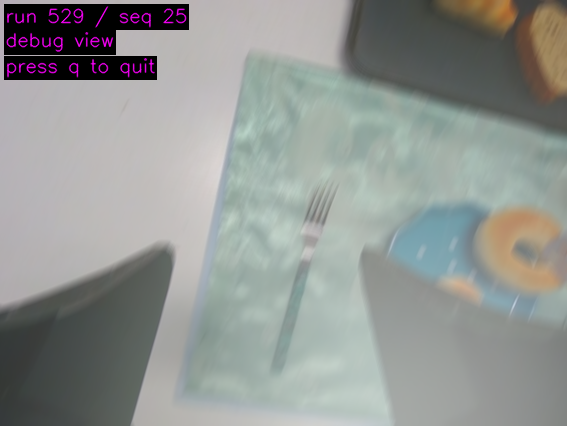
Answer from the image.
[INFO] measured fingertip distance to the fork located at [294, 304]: 0.250 metres
